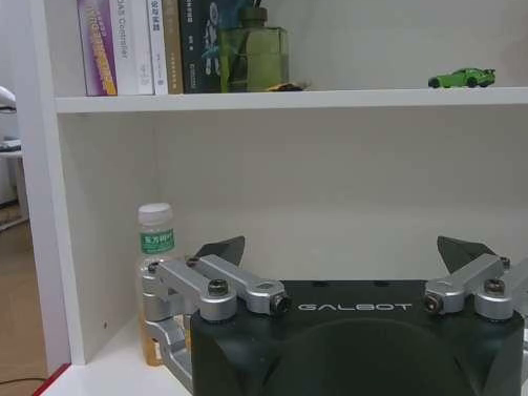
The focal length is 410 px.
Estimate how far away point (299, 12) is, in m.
0.68
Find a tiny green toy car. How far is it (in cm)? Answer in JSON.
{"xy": [471, 78], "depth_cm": 49.3}
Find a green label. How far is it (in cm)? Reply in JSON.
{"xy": [159, 243], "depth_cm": 51.7}
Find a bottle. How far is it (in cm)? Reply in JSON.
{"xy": [254, 48], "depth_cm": 56.7}
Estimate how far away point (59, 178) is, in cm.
49.4
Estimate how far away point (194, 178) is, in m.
0.73
